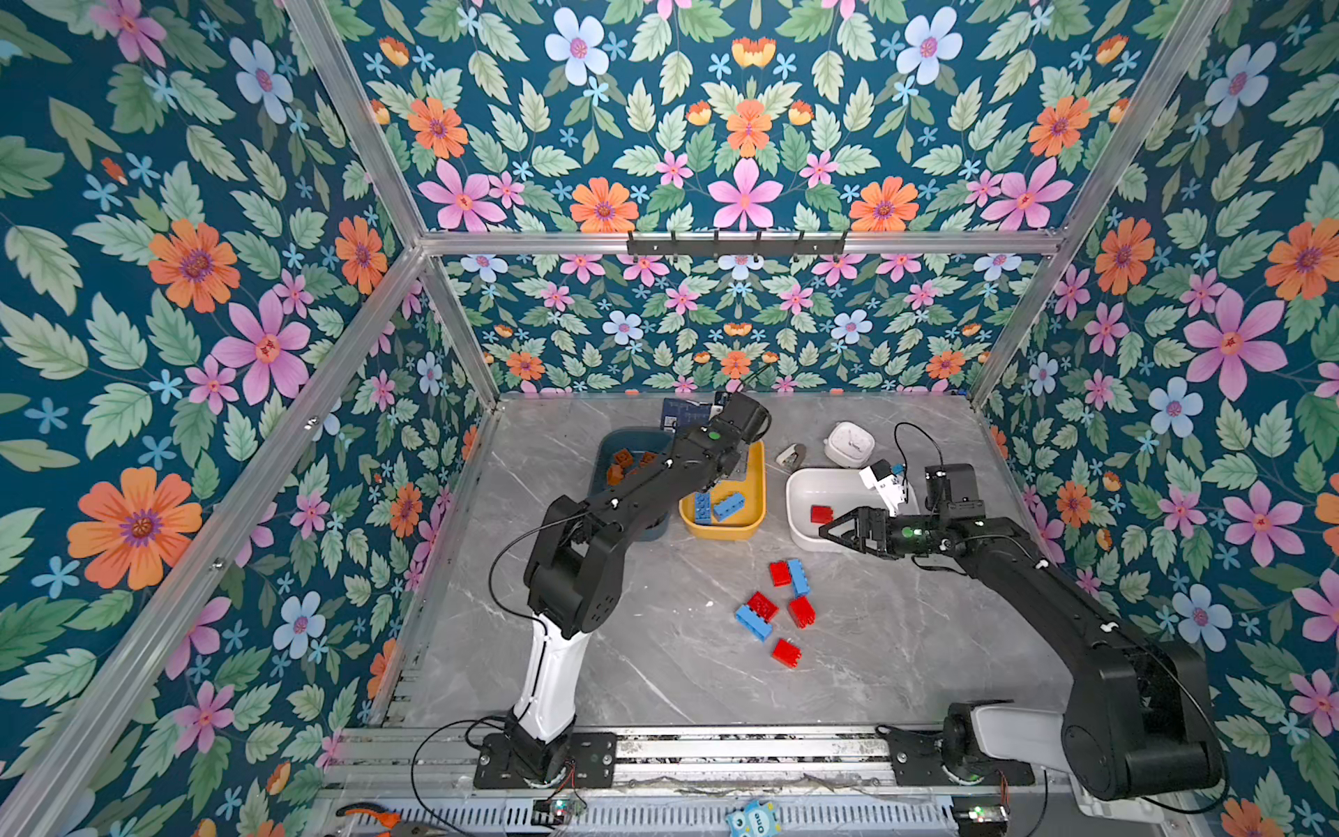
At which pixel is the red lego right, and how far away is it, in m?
(798, 608), 0.881 m
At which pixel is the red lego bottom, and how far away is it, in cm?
(784, 651), 85.3 cm
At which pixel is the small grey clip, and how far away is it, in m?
(791, 457), 1.087 m
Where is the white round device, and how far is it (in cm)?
(849, 445), 108.8 cm
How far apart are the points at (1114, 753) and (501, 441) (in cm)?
112.0
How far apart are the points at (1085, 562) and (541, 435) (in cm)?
111.3
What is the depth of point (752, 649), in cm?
85.9
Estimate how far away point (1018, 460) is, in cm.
112.0
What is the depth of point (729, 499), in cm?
100.7
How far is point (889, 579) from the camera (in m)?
0.933
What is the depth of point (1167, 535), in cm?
76.8
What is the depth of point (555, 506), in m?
0.542
